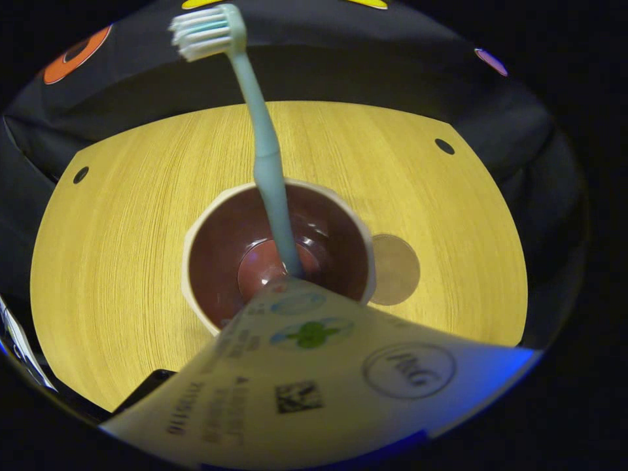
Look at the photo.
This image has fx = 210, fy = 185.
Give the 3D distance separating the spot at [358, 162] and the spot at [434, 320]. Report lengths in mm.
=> 330 millimeters.
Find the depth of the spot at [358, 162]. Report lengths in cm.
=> 35.7 centimeters.
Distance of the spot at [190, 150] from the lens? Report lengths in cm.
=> 30.6 centimeters.
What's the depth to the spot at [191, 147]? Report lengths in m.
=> 0.307 meters.
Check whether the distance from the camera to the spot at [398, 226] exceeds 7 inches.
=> Yes.
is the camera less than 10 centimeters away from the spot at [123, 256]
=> No.
